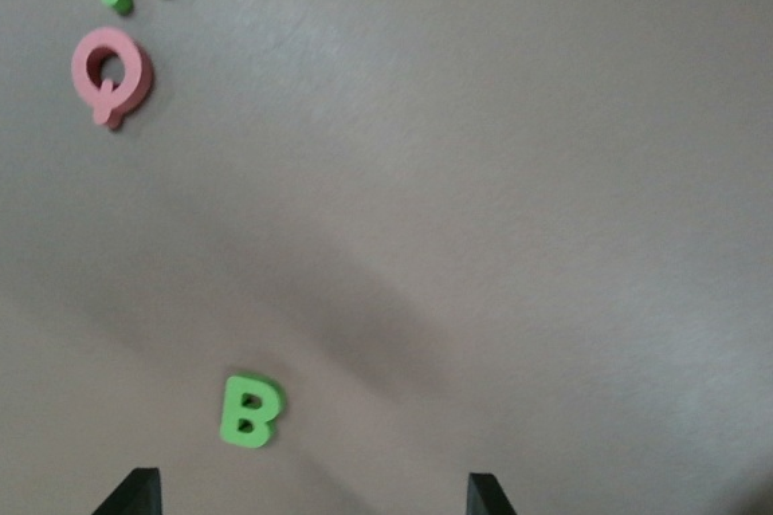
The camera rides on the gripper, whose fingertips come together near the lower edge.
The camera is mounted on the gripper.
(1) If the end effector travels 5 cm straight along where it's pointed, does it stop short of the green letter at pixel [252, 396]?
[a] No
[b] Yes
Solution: b
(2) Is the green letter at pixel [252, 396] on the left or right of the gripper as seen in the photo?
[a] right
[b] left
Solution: b
